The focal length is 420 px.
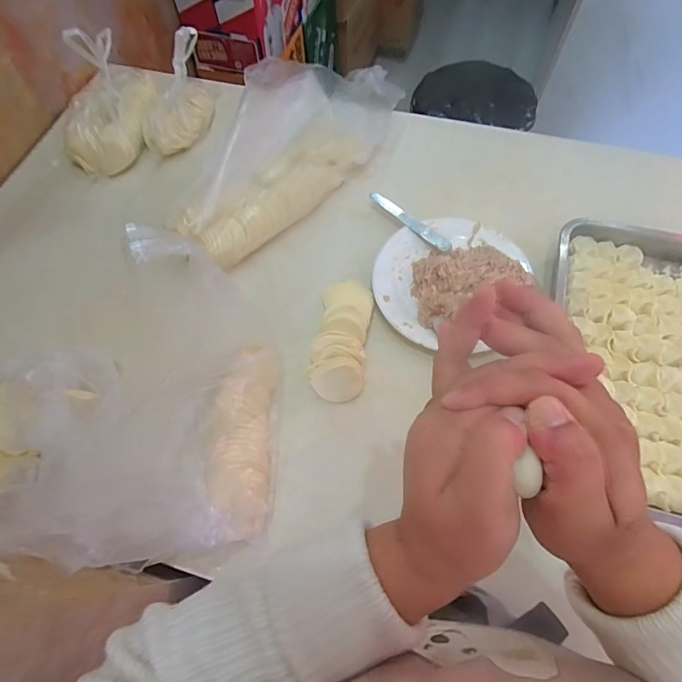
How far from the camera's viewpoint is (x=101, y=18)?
842 millimetres

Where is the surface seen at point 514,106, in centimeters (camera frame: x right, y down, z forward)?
(42.6, -57.5, 103.7)

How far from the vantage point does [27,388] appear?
1.565ft

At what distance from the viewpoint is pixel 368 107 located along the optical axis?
68.5 cm

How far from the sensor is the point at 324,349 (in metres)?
0.539

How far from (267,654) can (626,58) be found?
6.122 ft

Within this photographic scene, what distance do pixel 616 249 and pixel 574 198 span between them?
14.2 cm

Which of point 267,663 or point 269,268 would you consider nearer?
point 267,663

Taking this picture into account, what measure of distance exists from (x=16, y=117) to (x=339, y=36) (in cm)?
120.9

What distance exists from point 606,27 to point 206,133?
1358 millimetres

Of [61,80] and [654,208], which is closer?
[654,208]

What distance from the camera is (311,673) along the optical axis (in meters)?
0.211

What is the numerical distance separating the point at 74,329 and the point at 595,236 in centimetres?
74.1

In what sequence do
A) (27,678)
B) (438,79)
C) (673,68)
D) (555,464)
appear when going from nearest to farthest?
1. (555,464)
2. (27,678)
3. (438,79)
4. (673,68)

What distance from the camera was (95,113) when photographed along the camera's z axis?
2.329 ft

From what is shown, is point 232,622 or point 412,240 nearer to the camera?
point 232,622

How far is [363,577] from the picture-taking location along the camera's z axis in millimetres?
211

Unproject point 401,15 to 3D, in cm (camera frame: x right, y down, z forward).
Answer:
(26.6, -143.8, 186.3)

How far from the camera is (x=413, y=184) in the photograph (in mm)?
727

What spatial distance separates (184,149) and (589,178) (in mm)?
703

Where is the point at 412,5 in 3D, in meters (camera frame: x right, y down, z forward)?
(0.318, -1.483, 1.866)

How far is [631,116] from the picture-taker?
151.4 cm

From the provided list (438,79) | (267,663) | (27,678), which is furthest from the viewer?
(438,79)
